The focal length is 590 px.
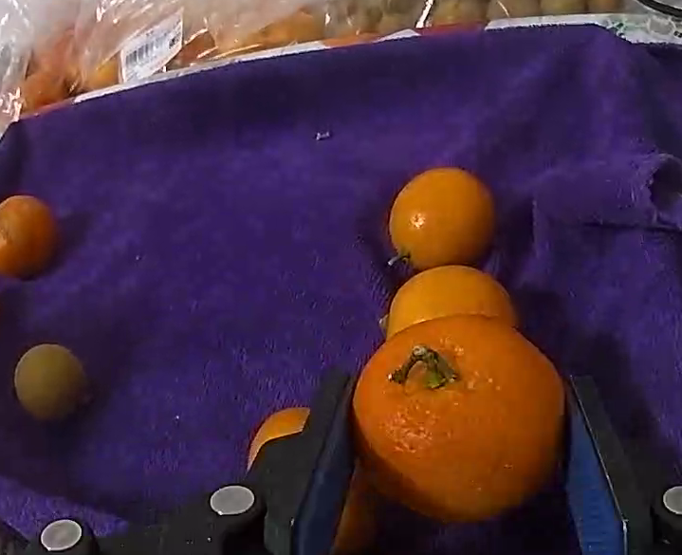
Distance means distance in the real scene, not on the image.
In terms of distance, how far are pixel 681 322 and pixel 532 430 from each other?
1.83 inches

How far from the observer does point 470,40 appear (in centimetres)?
21.5

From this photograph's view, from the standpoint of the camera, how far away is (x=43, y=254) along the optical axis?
25.4cm

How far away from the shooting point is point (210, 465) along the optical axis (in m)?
0.164

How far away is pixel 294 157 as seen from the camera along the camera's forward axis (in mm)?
247

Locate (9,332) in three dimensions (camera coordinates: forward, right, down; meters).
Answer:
(0.238, -0.155, 0.027)

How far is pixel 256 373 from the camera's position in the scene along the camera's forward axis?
0.592 feet

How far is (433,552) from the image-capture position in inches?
5.00

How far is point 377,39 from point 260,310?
12.6cm

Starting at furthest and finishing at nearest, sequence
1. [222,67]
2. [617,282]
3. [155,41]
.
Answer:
[155,41]
[222,67]
[617,282]

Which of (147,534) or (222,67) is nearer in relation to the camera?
(147,534)

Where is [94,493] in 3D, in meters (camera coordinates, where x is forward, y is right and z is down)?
(0.169, -0.082, 0.069)

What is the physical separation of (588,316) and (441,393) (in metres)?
0.069

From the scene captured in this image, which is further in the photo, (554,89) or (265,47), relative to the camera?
(265,47)

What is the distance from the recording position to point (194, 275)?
0.720 ft

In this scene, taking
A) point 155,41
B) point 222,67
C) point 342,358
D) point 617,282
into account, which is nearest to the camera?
point 617,282

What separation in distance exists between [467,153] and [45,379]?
6.69 inches

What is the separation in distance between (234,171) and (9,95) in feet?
0.708

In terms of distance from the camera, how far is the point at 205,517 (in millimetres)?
79

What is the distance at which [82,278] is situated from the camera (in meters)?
0.244

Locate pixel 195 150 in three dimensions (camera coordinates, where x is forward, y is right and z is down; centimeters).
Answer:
(27.4, -7.2, -6.0)

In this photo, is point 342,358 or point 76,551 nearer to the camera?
point 76,551

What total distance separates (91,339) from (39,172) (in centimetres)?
14.2
